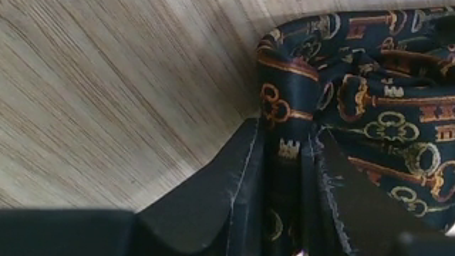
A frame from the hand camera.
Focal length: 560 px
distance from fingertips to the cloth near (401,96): 36 millimetres.
